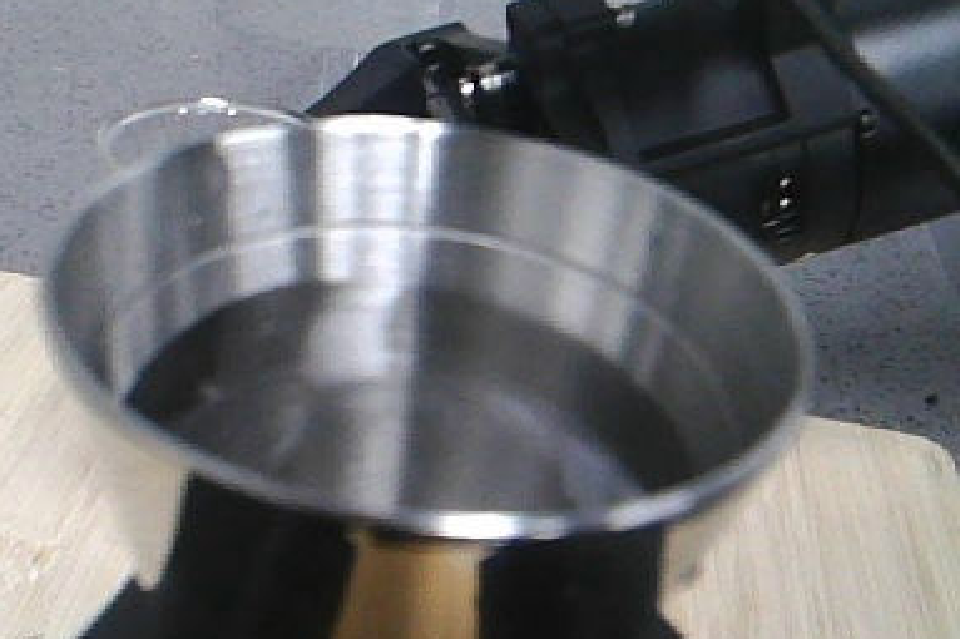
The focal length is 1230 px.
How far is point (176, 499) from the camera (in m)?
0.063
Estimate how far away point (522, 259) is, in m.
0.096
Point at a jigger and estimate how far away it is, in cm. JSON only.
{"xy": [437, 389], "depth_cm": 10.0}
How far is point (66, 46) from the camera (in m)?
0.543
